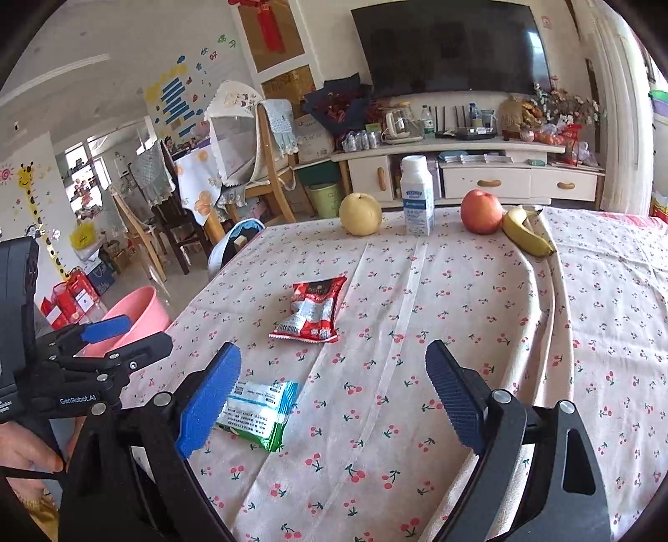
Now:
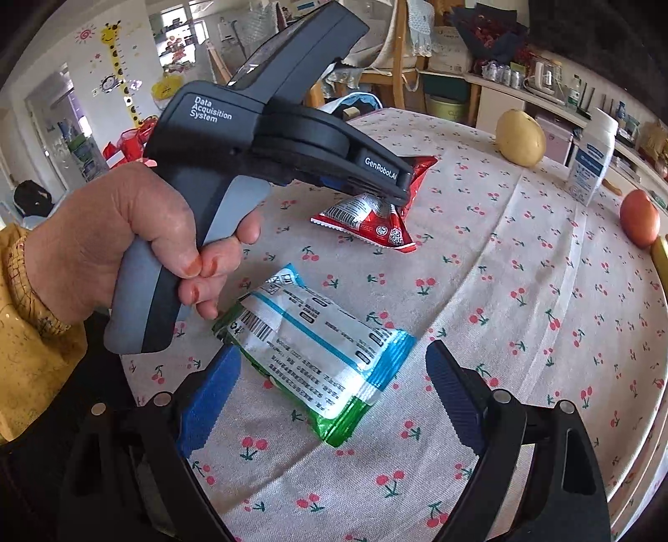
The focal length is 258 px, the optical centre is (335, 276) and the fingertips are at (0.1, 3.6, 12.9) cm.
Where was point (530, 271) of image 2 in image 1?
[373, 314]
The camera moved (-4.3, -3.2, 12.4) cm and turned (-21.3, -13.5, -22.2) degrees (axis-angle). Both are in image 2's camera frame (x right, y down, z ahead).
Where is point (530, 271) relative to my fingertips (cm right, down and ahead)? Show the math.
Match in image 1: (373, 314)
Lens distortion: too large to triangulate
Estimated depth ≈ 16.6 cm
Right of the camera ≈ 15.8 cm
Down from the camera ≈ -0.4 cm
From the fingertips = (right, down, depth) - fingertips = (15.8, -0.4, 16.6) - (0.1, 3.6, 12.9) = (15.7, -4.0, 3.7) cm
Between the fingers? no
